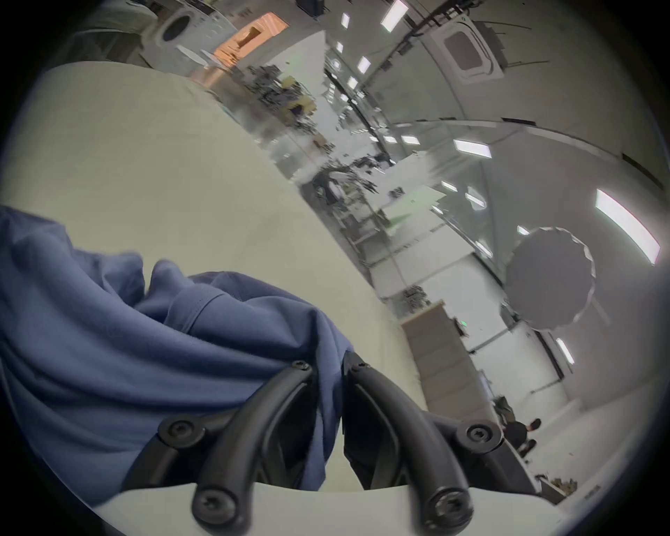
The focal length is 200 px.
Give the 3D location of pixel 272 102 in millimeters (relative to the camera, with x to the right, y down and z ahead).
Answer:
(-1883, -4994, 4373)

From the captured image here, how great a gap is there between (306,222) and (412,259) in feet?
9.59

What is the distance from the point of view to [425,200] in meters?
3.65

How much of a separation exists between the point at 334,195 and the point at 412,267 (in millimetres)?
1997

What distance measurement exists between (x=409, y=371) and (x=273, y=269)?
0.94m

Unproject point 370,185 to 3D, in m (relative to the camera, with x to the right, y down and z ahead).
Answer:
(0.742, -1.782, 3.955)

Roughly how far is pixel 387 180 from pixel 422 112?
3428 millimetres

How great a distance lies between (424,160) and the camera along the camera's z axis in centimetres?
523.9

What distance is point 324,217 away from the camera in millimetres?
3329

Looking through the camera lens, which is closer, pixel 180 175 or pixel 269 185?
pixel 180 175

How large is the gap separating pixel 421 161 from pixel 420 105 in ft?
8.50

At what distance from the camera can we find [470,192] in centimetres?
631.4

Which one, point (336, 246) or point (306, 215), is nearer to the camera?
point (306, 215)

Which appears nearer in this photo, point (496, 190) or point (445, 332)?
point (445, 332)

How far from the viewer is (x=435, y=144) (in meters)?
5.28

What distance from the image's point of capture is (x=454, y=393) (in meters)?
0.84

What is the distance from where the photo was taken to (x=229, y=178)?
396mm

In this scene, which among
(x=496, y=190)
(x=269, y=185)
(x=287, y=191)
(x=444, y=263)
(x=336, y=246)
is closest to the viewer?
(x=269, y=185)

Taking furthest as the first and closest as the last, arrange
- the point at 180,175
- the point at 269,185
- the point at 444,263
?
the point at 444,263 > the point at 269,185 > the point at 180,175

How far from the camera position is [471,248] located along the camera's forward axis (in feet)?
8.47

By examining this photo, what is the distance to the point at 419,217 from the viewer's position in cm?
393.3

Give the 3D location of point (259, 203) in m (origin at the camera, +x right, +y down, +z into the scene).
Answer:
(-0.197, -0.169, 0.475)

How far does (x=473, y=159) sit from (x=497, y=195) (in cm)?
161.4
